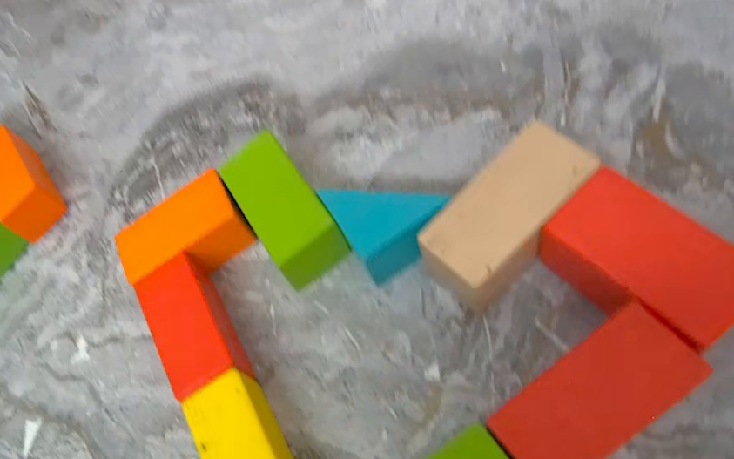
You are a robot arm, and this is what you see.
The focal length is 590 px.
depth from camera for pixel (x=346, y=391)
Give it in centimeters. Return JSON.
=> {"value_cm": 24.5}
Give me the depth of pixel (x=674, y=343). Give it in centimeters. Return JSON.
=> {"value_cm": 20.3}
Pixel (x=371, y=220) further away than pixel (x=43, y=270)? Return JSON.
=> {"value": false}
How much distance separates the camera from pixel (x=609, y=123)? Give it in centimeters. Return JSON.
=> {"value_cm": 27.3}
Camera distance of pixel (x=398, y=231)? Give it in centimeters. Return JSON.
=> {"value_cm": 24.1}
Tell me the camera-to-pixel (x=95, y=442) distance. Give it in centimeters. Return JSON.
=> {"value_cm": 25.9}
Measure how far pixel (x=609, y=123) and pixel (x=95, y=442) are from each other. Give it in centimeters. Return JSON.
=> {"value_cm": 26.5}
